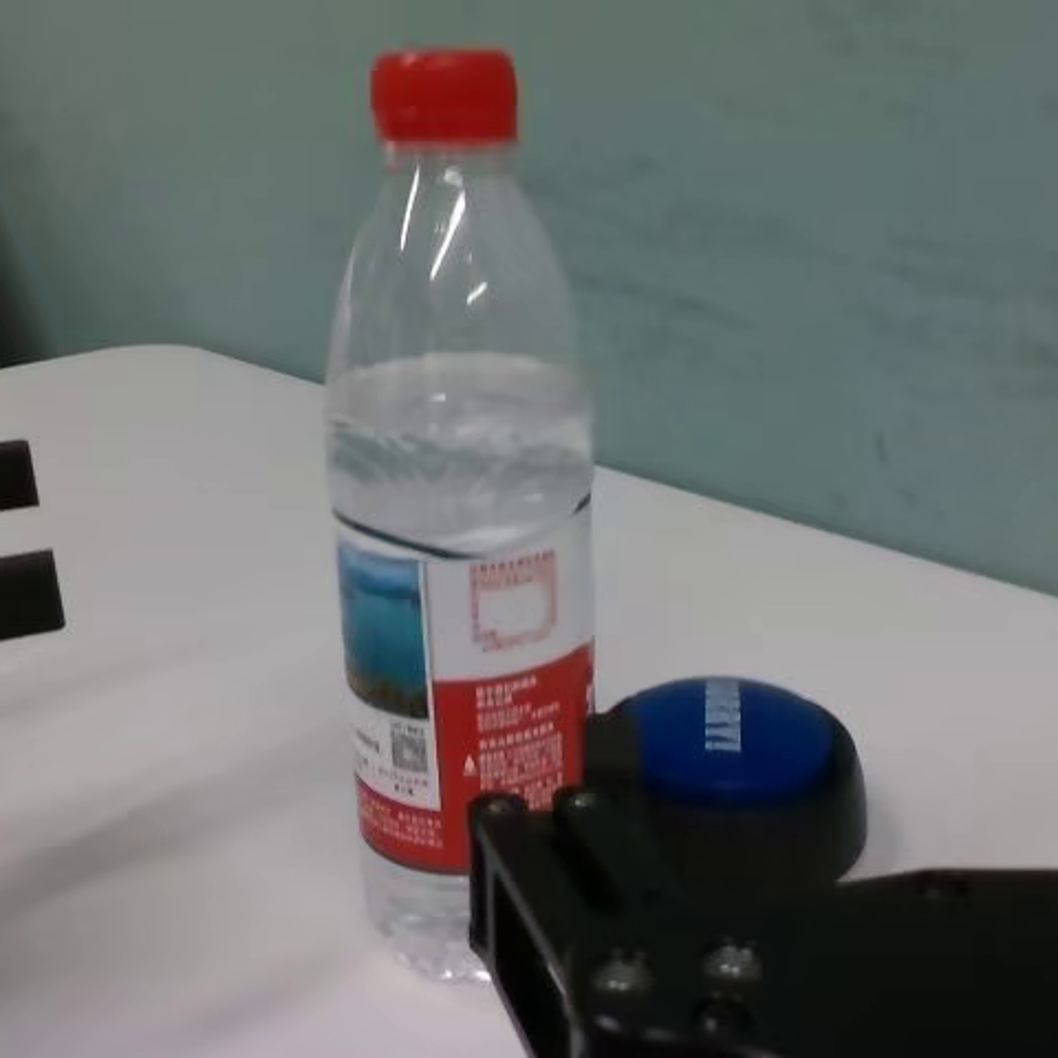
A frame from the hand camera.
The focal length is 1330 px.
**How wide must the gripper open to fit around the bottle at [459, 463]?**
5.9 cm

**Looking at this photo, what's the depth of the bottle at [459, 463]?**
29.5 cm

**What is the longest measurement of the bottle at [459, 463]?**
22.3 cm

